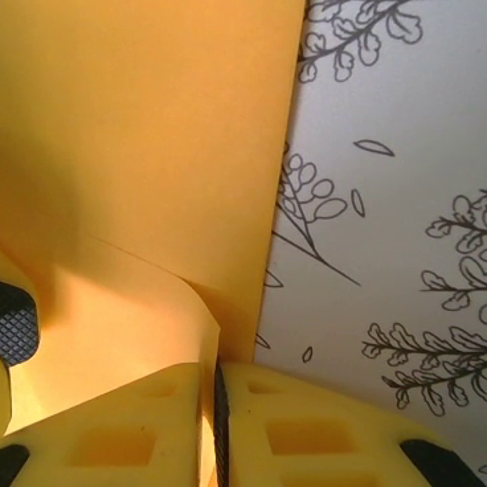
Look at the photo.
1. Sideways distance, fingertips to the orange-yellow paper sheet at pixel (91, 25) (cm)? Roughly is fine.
left: 2
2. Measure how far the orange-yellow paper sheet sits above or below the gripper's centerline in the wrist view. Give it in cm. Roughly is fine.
up: 6
